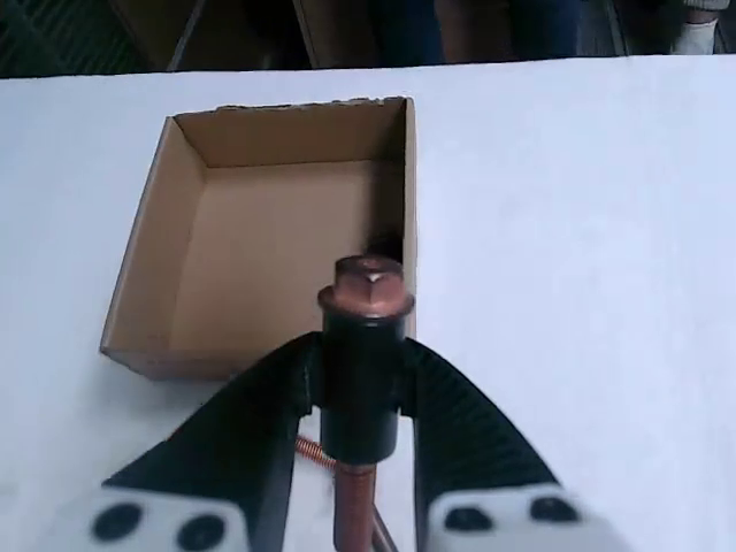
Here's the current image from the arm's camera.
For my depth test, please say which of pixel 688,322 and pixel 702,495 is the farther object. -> pixel 688,322
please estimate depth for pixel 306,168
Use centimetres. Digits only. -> 36
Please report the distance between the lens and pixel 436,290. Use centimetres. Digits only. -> 30
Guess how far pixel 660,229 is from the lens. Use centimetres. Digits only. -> 30
